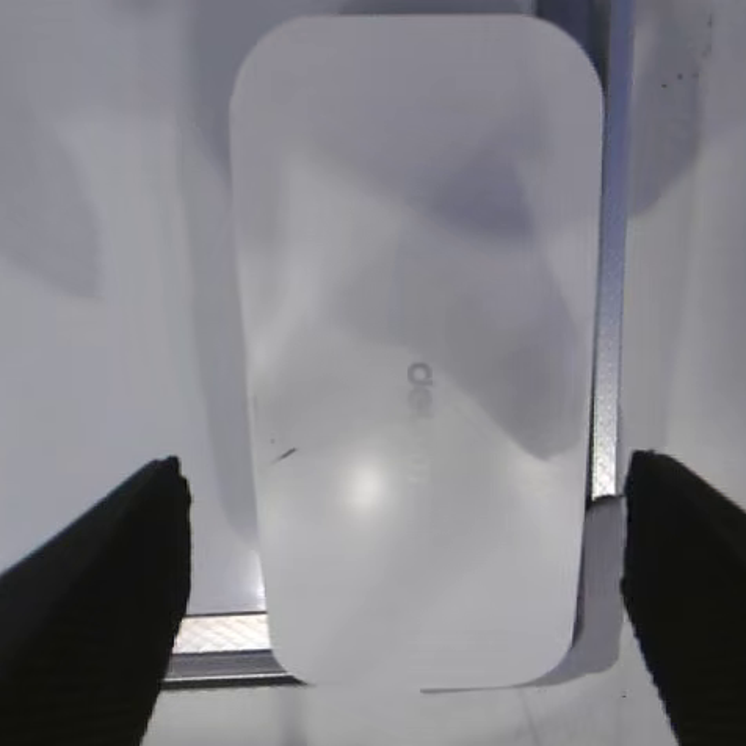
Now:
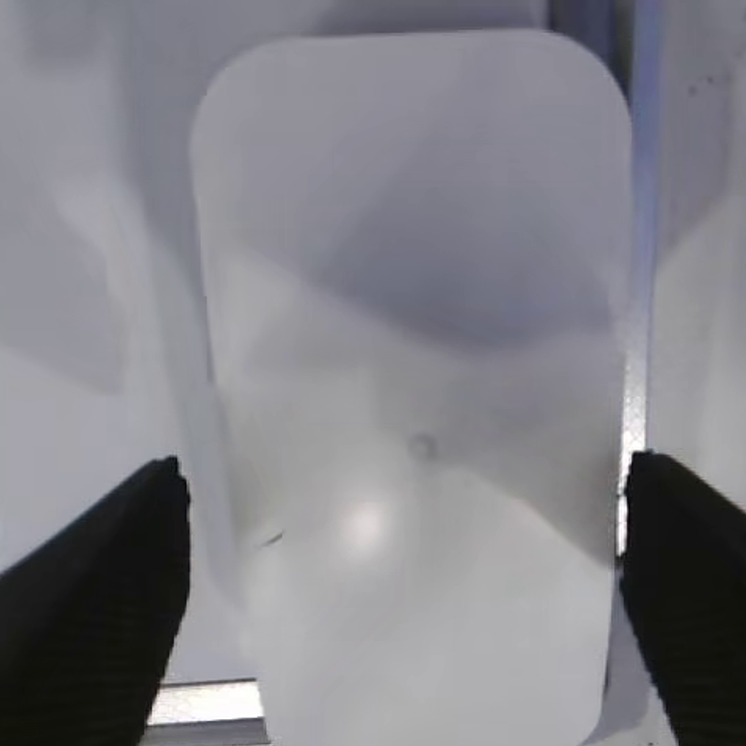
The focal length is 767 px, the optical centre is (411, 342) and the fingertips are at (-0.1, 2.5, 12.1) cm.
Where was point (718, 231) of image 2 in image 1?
[684, 207]
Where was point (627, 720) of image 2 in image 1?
[599, 663]
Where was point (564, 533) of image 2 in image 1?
[541, 461]
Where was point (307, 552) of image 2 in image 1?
[313, 468]
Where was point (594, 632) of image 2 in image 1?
[565, 563]
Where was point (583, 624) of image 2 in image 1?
[555, 557]
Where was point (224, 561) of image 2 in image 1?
[236, 487]
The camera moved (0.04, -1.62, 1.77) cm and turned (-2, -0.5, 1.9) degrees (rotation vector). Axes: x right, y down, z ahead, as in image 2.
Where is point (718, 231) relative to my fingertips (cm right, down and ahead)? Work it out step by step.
Match in image 1: (684, 207)
Lens distortion: small
With the camera's turn undone = (684, 207) rotated by (2, 0.5, -1.9) degrees = (688, 170)
Parallax in y = 170 - 231 = -61 px
Pixels from centre = 170 - 342 = -172 px
Depth = (focal length * move down - pixels from centre * move ahead) / parallax = (767 * (-1.62) - (-172) * 1.77) / (-61) = (-1242.54 - (-304.44)) / (-61) = -938.1 / (-61) = 15.4 cm
Right of the camera = (x - centre x) * depth / focal length = (718 - 411) * 15.4 / 767 = 6.2 cm
Down from the camera = (y - centre y) * depth / focal length = (231 - 342) * 15.4 / 767 = -2.2 cm
Offset = (right, down, depth) - fingertips = (6.2, -2.2, 15.4) - (-0.1, 2.5, 12.1) = (6.3, -4.7, 3.3) cm
If I closed now, would that point be between the fingertips? no
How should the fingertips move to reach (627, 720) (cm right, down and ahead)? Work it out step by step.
Match in image 1: (599, 663)
Lens distortion: small
With the camera's turn undone = (599, 663) rotated by (2, 0.5, -1.9) degrees = (613, 626)
Parallax in y = 626 - 720 = -94 px
Pixels from centre = 626 - 342 = 284 px
Depth = (focal length * move down - pixels from centre * move ahead) / parallax = (767 * (-1.62) - 284 * 1.77) / (-94) = (-1242.54 - 502.68) / (-94) = -1745.22 / (-94) = 18.6 cm
Right of the camera = (x - centre x) * depth / focal length = (627 - 411) * 18.6 / 767 = 5.2 cm
Down from the camera = (y - centre y) * depth / focal length = (720 - 342) * 18.6 / 767 = 9.2 cm
Offset = (right, down, depth) - fingertips = (5.2, 9.2, 18.6) - (-0.1, 2.5, 12.1) = (5.3, 6.7, 6.5) cm
If I closed now, would that point be between the fingertips? no
